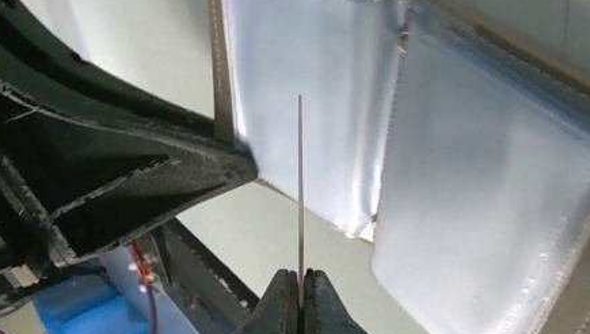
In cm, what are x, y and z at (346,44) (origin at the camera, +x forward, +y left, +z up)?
(16.1, -1.4, 3.3)

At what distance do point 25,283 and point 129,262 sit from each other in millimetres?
469

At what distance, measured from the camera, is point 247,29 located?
0.191m

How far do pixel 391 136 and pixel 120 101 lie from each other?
12.0 centimetres

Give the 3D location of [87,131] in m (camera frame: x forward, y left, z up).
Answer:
(0.216, 0.076, 0.013)

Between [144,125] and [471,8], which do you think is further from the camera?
[144,125]

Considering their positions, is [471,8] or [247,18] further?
[247,18]

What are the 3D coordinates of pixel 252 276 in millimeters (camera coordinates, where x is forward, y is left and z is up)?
(354, 26, -67)

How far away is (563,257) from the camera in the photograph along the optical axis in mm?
130

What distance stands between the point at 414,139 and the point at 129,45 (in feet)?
0.854

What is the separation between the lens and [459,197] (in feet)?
0.492

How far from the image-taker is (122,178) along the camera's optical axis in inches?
8.92

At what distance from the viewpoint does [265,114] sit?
0.674 feet

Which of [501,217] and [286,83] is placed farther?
[286,83]

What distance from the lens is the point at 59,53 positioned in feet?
0.761

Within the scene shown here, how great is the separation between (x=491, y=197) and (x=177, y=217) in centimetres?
32.9

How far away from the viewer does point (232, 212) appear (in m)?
0.338

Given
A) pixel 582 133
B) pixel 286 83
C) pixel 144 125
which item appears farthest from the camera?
pixel 144 125

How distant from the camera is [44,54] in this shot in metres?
0.227

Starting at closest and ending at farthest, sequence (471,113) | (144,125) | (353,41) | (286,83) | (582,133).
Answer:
(582,133) < (471,113) < (353,41) < (286,83) < (144,125)

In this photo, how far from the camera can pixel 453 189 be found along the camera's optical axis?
151 millimetres

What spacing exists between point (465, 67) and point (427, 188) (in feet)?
0.121

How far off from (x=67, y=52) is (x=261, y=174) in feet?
0.301
